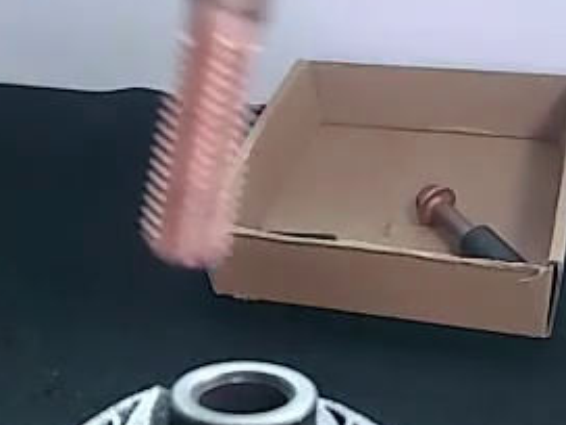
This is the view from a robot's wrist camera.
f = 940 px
Out of pixel column 111, row 288 and pixel column 338, row 294, closest to the camera is pixel column 338, row 294.
From the lens, the cardboard box located at column 408, row 176 is about 507mm away.
The distance of pixel column 504, row 173 from the cardboard box located at column 408, row 176 is about 50mm.
Relative to the camera, pixel column 504, row 173 sits at a depth of 496mm.
The distance from pixel column 32, row 390 to pixel column 111, row 288 is 75mm.
The range from the camera to pixel column 32, row 390 is 436mm.
Pixel column 127, row 67 has a depth from the camera of 614mm.
Between pixel column 429, row 113 and pixel column 215, row 332, the one that comes first in depth is pixel column 215, row 332.
